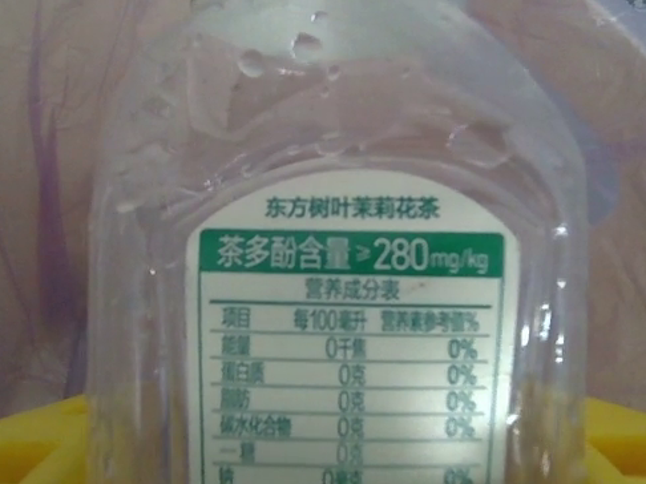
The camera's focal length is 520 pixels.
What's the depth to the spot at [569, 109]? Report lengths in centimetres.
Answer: 15.6 centimetres
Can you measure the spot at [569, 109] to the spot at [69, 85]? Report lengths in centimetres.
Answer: 18.8 centimetres
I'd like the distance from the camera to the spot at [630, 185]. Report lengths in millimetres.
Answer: 146 millimetres
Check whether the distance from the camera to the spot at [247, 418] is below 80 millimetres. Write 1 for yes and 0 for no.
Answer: 1
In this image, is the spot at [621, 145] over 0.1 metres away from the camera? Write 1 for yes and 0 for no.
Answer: 1
